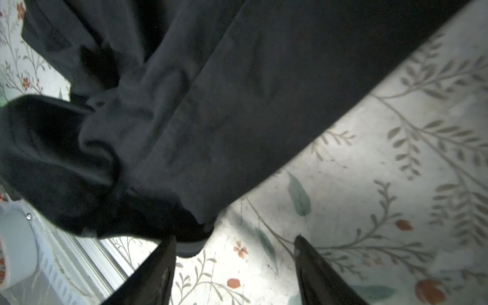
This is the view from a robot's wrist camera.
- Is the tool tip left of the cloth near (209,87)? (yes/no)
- no
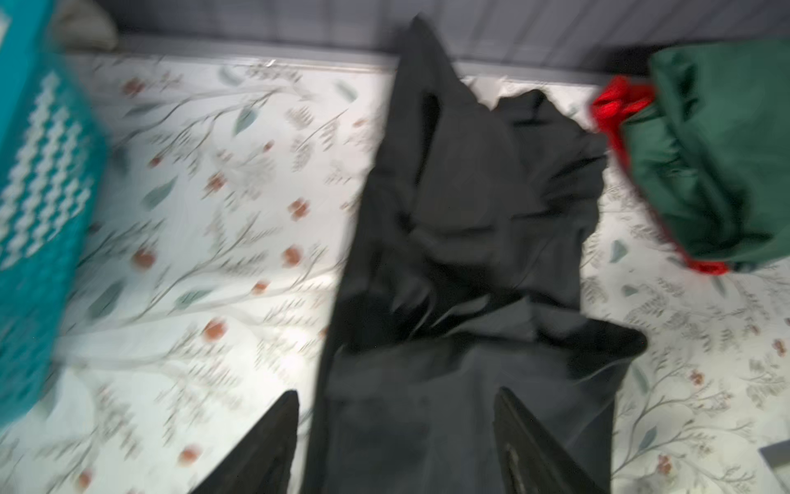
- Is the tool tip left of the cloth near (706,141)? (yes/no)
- yes
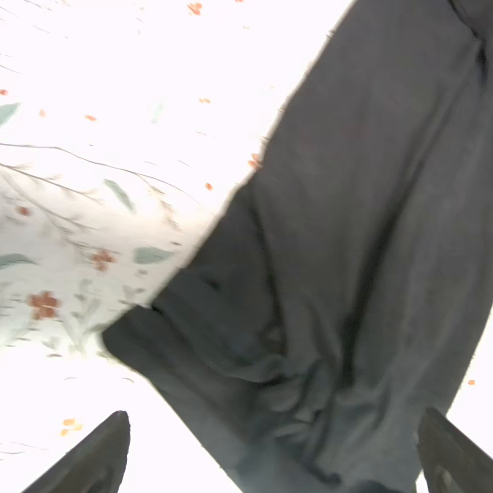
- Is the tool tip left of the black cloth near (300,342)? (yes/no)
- yes
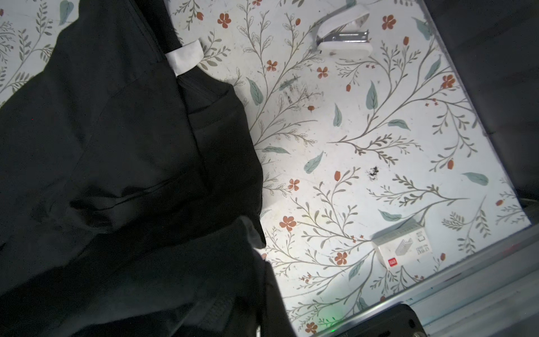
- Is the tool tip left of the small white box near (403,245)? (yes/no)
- yes
